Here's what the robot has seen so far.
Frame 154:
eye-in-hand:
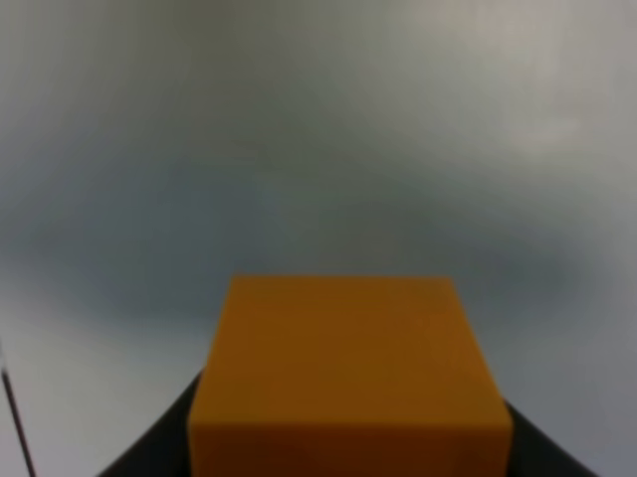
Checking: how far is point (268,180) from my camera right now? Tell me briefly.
Somewhere near 0.145 m.
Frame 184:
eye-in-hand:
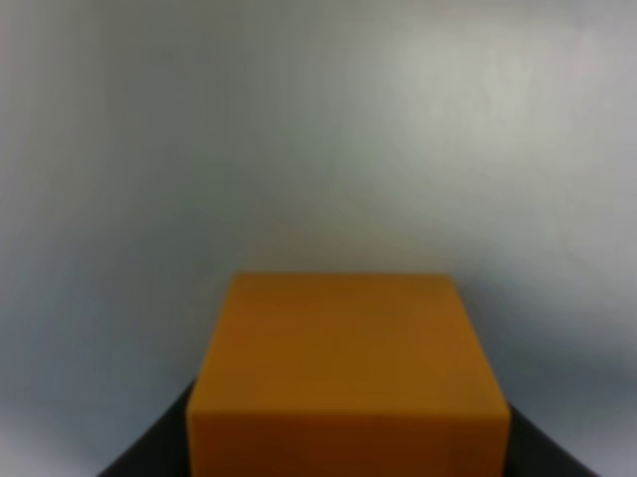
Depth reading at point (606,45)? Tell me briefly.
0.094 m from the camera.
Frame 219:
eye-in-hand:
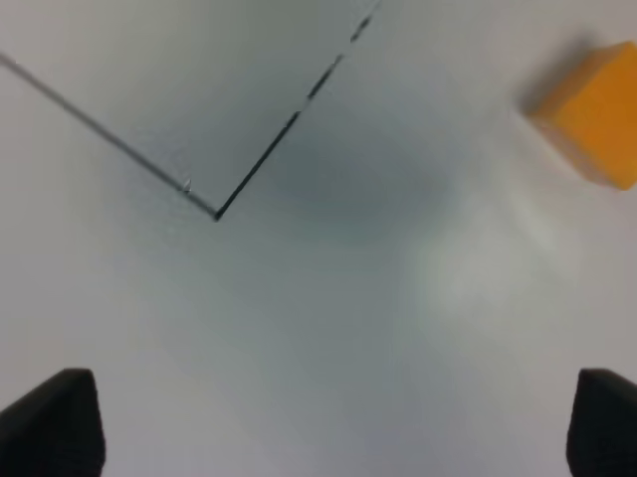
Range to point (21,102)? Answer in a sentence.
I'd estimate 0.232 m.
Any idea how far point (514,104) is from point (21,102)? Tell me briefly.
Around 0.184 m.
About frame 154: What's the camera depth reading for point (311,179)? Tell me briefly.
Looks like 0.144 m.
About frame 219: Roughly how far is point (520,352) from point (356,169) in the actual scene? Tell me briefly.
0.094 m or so.
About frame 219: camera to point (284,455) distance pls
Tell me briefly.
Depth: 0.244 m.
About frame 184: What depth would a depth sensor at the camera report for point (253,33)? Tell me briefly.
Estimated at 0.096 m.
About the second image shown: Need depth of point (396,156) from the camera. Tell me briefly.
Looks like 0.102 m.
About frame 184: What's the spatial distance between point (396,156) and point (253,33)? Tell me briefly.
roughly 0.030 m
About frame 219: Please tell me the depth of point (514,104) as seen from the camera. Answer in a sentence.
It's roughly 0.218 m from the lens.
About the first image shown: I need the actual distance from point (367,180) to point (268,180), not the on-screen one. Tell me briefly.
Around 0.024 m, point to point.
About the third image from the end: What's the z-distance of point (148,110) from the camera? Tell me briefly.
0.140 m from the camera.
